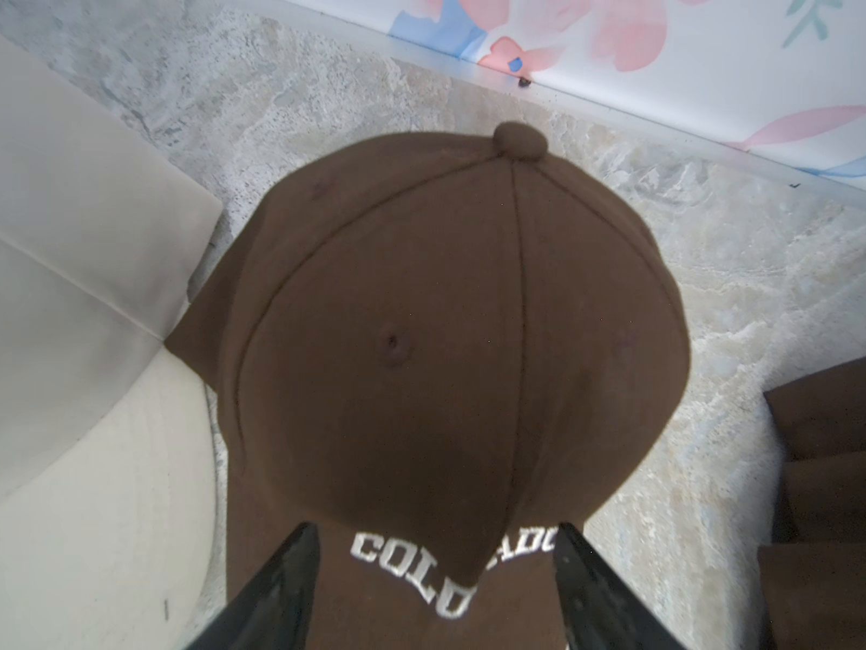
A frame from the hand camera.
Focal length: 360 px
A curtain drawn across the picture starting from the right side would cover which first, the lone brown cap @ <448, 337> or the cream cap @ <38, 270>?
the lone brown cap
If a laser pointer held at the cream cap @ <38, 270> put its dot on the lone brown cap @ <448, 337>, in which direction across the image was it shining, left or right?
right
